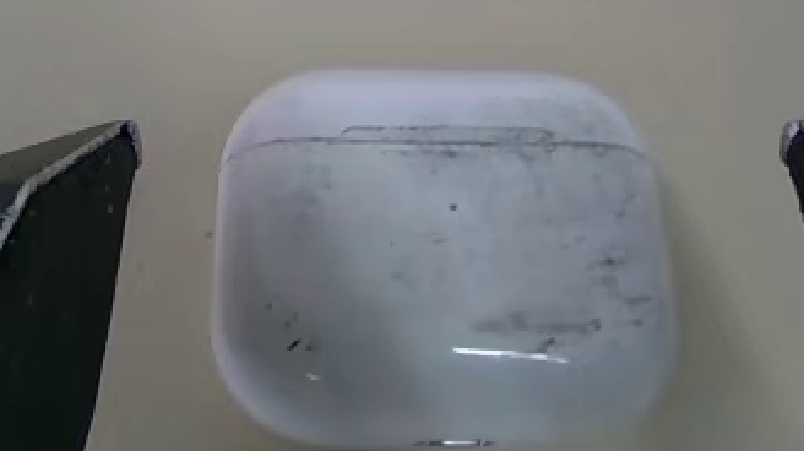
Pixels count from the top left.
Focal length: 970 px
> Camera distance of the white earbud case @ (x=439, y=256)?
Around 11.5 centimeters.
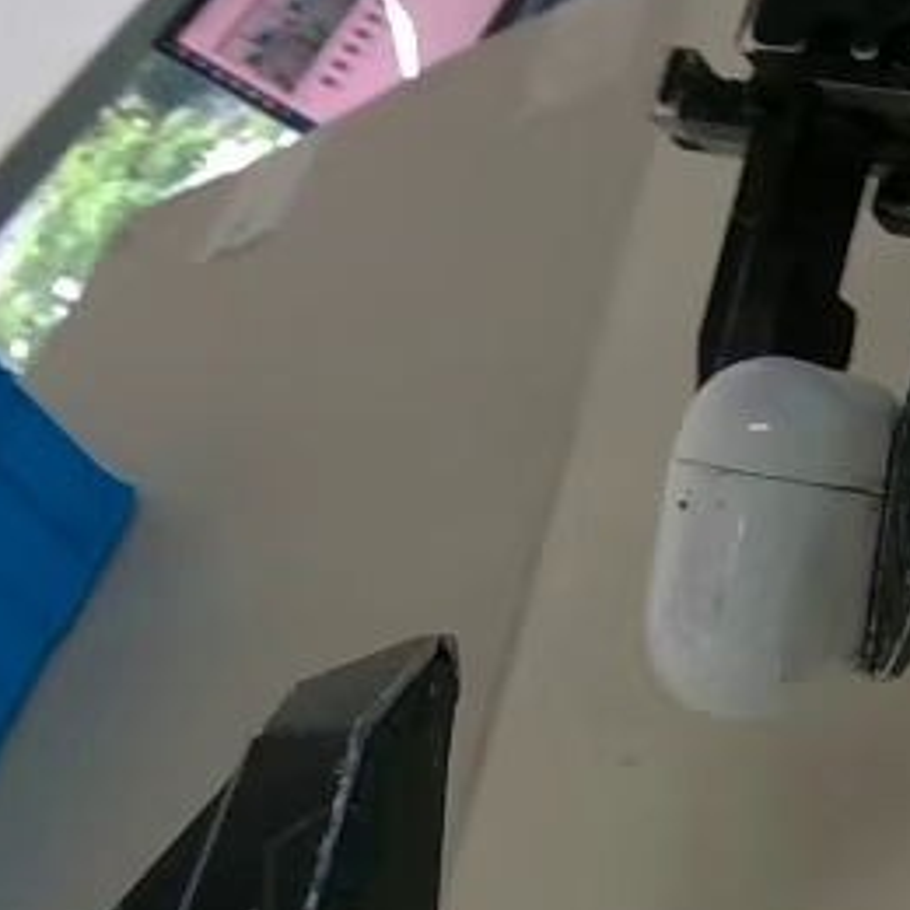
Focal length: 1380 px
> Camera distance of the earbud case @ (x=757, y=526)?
Around 18.7 centimeters.
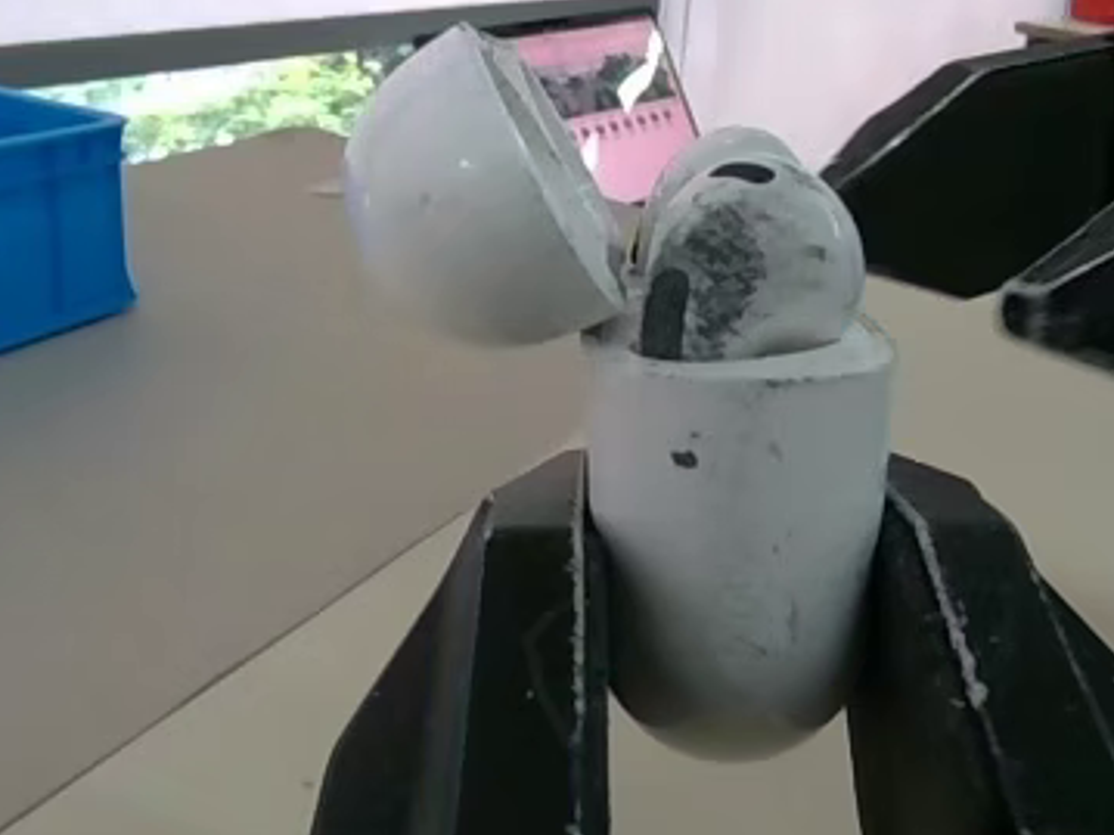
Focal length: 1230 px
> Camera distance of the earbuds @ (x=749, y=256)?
Around 7.5 centimeters.
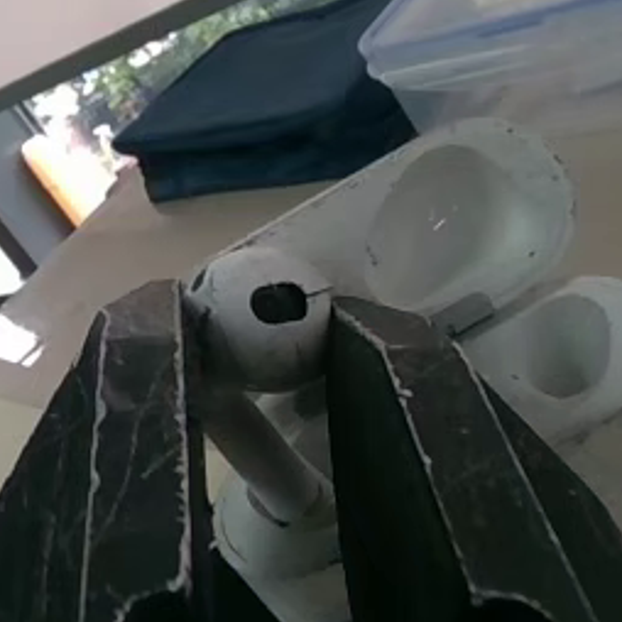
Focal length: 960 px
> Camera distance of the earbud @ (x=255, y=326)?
Around 9.6 centimeters.
